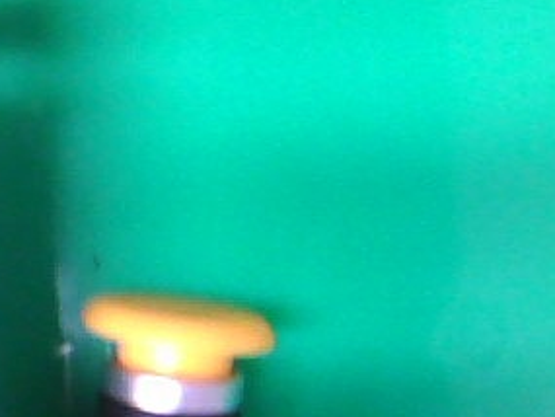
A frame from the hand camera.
Pixel (520,49) is how far from the camera? Give it in cm.
approx. 22.8 cm
Depth estimate for pixel (102,98), please. Give it in cm.
approx. 21.1 cm
What distance is there between pixel (102,98) and pixel (421,353)? Give it in cm.
approx. 9.3 cm
Please determine how far apart pixel (489,32) and pixel (43,361) are. Give it in cm.
approx. 12.5 cm
Camera distance of pixel (43,361)? Give it in cm.
approx. 20.8 cm
Please compute the straight-line distance between pixel (369,191) and pixel (104,287). Give it in cm.
approx. 6.4 cm
